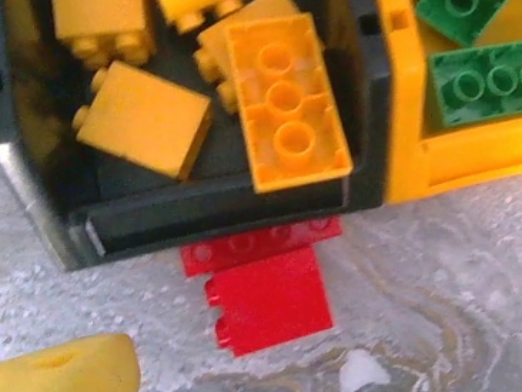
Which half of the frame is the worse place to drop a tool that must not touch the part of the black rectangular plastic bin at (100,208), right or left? left
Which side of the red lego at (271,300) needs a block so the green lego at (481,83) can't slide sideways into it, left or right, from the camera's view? right
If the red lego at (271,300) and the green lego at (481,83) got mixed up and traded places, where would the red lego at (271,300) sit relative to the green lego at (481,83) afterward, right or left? right
